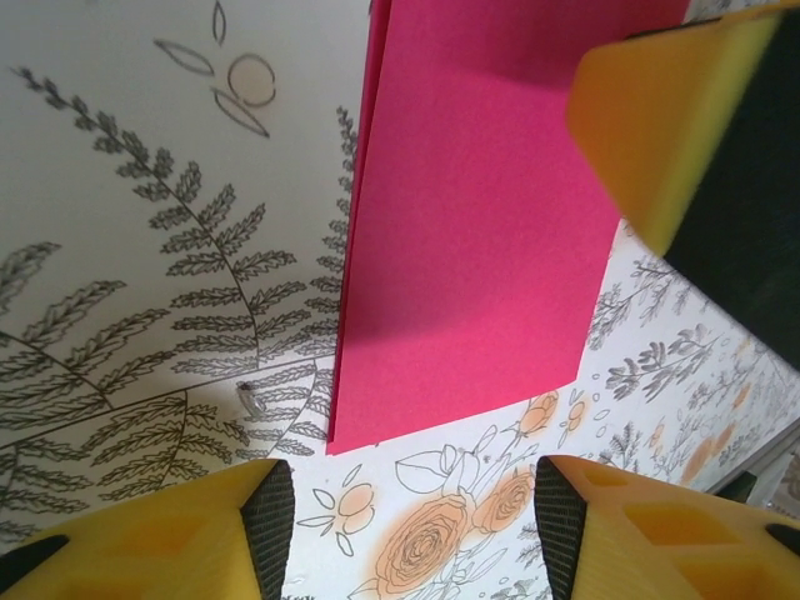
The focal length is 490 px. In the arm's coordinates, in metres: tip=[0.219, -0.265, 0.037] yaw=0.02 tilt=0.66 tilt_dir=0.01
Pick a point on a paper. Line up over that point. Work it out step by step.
Paper: at (481, 234)
Where the gripper would land: (346, 413)
Gap right in the image ≈ 0.039 m
Gap up in the image ≈ 0.035 m
Image right, in the arm's axes = (cos(yaw), sin(yaw)) = (cos(0.02), sin(0.02)) = (1.000, 0.020)
Image up, in the arm's axes = (-sin(yaw), cos(yaw)) = (-0.020, 1.000)
Move = gap right × image right + gap up × image up = 0.039 × (1.000, 0.020) + 0.035 × (-0.020, 1.000) = (0.038, 0.036) m
New position = tip + move = (0.219, -0.265) + (0.038, 0.036) = (0.257, -0.229) m
Length of the move = √(0.038² + 0.036²) = 0.052 m
Lined up before the move (within 0.02 m)? 0.052 ≥ 0.02, so no
